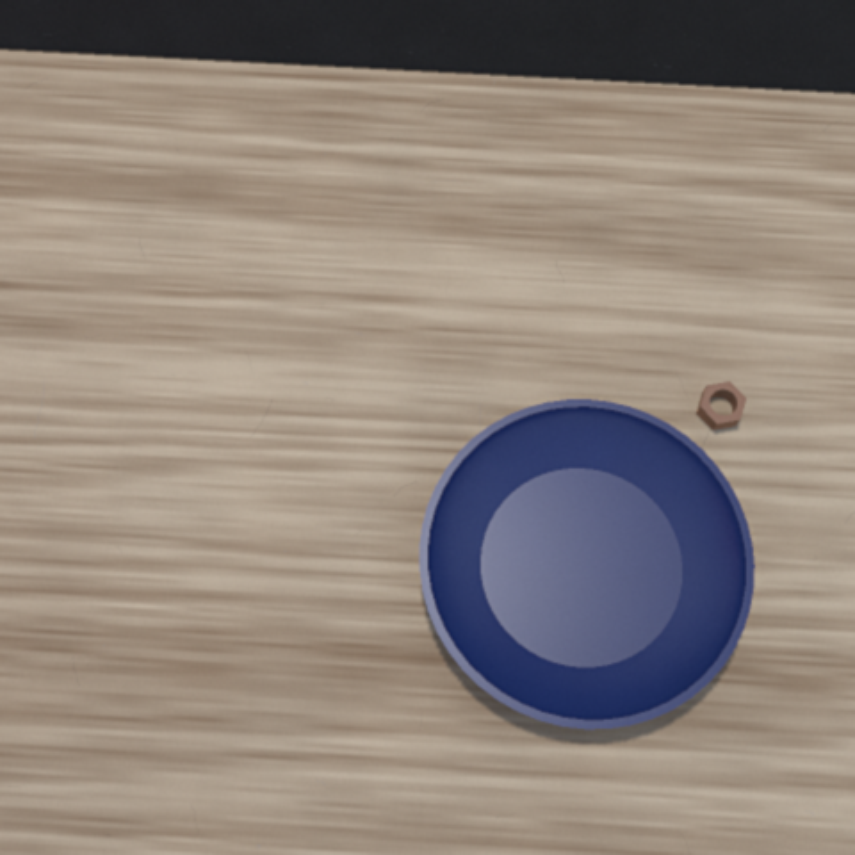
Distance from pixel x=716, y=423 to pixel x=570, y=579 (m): 0.100
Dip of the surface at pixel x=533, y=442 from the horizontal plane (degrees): 33
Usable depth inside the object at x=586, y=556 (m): 0.018
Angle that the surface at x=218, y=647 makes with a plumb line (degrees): 90
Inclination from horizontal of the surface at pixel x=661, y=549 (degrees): 0
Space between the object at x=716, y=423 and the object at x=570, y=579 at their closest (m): 0.020
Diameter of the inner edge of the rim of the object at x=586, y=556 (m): 0.139
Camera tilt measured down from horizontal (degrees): 71
